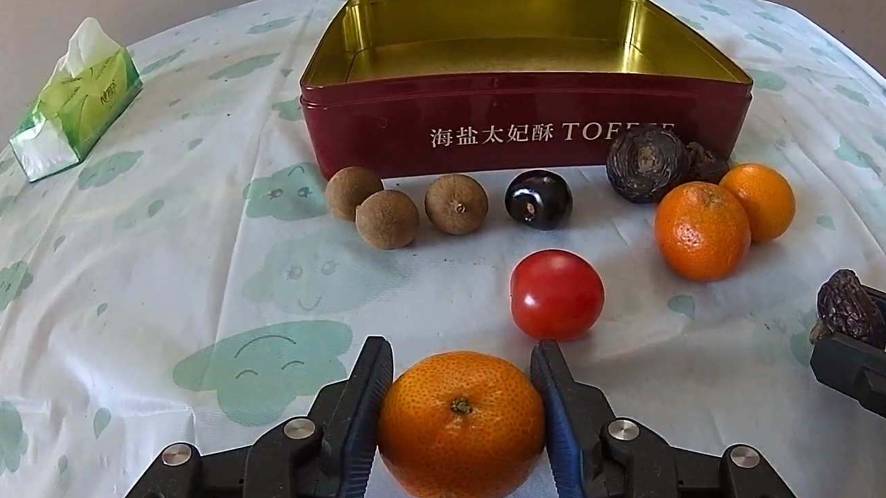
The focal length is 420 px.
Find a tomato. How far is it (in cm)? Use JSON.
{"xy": [558, 294], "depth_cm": 12.7}
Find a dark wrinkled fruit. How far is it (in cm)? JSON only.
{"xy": [649, 160], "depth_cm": 17.5}
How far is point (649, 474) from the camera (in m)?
0.063
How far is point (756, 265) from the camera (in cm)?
15.7
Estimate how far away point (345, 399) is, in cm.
8.9
